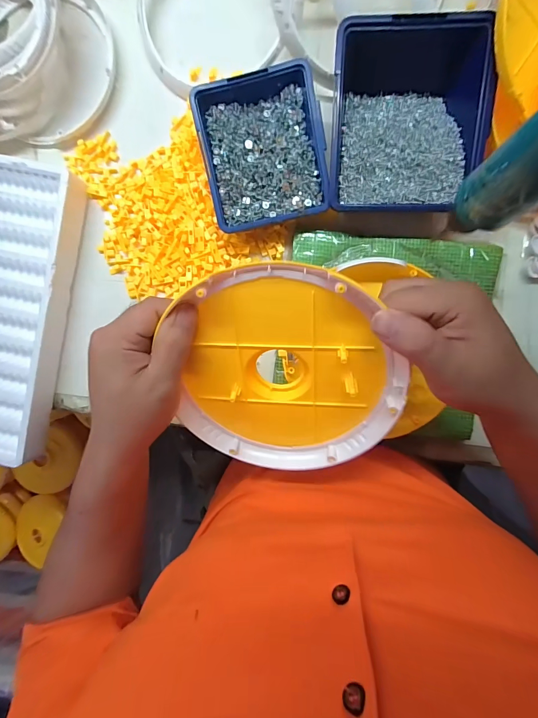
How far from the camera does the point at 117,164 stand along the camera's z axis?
406mm

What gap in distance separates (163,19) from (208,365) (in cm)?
43.4

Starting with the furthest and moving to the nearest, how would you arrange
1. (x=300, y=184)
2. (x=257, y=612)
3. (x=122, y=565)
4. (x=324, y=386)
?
(x=300, y=184), (x=122, y=565), (x=324, y=386), (x=257, y=612)

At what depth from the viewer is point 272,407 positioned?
28.3 cm

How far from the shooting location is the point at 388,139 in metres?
0.342

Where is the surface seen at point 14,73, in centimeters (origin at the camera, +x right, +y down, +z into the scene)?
(-26.5, -29.7, 35.1)

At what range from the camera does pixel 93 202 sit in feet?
1.356

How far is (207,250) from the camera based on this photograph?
0.391m

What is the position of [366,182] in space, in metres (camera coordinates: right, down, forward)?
(0.100, -0.182, 0.347)

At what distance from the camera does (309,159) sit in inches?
13.73

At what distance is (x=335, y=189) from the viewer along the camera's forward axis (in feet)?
1.126

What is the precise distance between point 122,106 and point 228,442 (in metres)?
0.414

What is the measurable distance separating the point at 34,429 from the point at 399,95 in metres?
0.558

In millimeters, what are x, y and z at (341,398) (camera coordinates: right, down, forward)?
(57, 31, 265)

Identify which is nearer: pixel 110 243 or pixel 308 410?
pixel 308 410

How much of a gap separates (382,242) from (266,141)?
0.163m

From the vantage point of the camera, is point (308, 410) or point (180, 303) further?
point (308, 410)

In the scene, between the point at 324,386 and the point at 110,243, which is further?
the point at 110,243

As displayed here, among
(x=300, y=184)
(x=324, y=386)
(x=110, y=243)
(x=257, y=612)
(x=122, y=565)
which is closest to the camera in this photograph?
(x=257, y=612)

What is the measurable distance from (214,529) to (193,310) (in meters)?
0.197

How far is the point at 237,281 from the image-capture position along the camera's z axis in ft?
0.717

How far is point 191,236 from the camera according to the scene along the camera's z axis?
1.269 ft

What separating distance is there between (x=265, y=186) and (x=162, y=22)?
24.8cm
